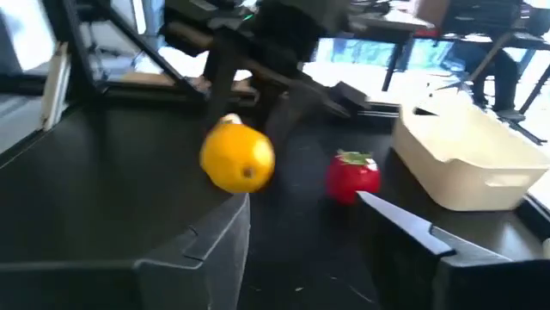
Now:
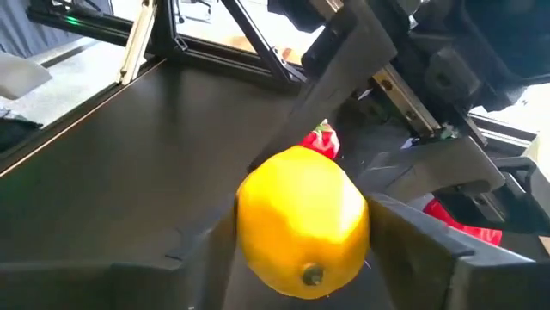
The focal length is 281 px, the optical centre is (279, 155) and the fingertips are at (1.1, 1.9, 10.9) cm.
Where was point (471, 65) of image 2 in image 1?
[282, 43]
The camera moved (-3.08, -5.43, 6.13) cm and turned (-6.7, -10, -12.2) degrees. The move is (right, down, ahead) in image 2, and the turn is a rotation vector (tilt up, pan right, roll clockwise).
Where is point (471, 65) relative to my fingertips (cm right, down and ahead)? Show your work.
In image 1: (282, 43)
Lens distortion: small
With the camera's turn undone = (282, 43) rotated by (6.7, 10, 12.2) degrees = (362, 8)
Parallax in x = 362 − 471 = -109 px
Pixels from centre = 362 − 279 = 83 px
Depth = (focal length × move right − pixels from centre × move ahead) ÷ parallax = (281 × (-3.08) − 83 × 6.13) ÷ (-109) = (-865.48 − 508.79) ÷ (-109) = -1374.27 ÷ (-109) = 12.6 cm
Right of the camera = (x − centre x) × depth ÷ focal length = (471 − 279) × 12.6 ÷ 281 = 8.6 cm
Down from the camera = (y − centre y) × depth ÷ focal length = (65 − 155) × 12.6 ÷ 281 = -4.0 cm
From the fingertips = (right, down, depth) − fingertips = (8.6, -4.0, 12.6) − (1.1, 1.9, 10.9) = (7.5, -5.9, 1.7) cm
Would the fingertips close on that exact spot? no
